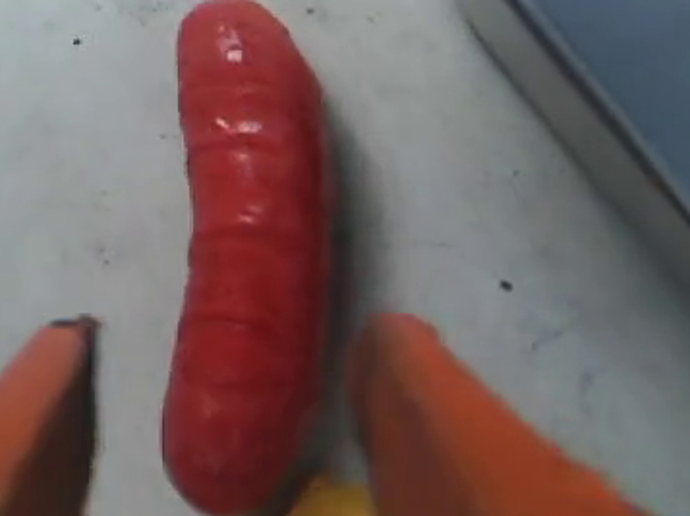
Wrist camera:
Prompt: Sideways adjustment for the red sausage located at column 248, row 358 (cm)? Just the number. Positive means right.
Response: 0.3

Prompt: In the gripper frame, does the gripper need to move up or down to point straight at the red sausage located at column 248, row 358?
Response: down

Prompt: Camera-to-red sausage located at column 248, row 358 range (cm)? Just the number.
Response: 16.5

